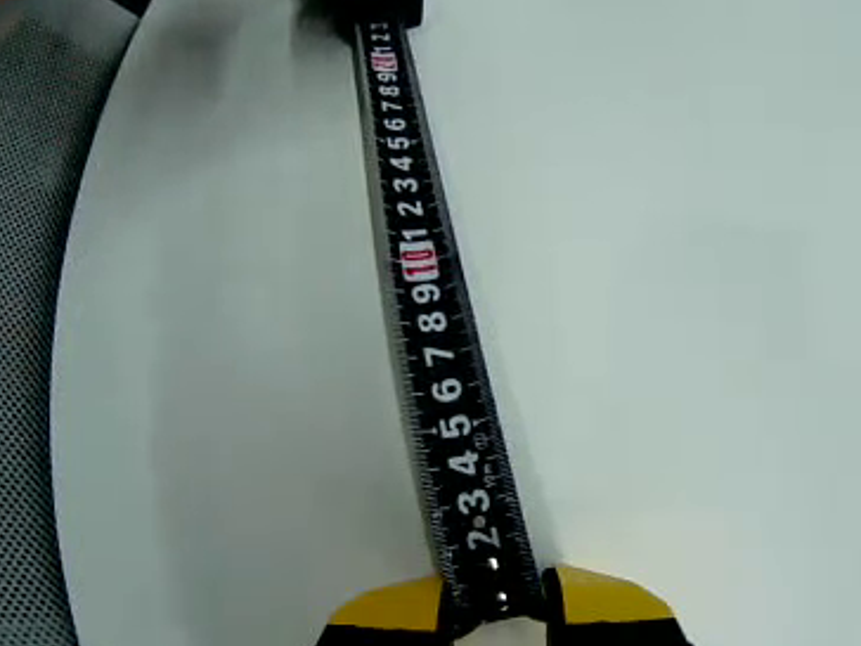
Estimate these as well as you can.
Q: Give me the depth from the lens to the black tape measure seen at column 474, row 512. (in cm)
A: 11.7
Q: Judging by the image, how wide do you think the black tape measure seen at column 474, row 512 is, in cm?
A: 2.4
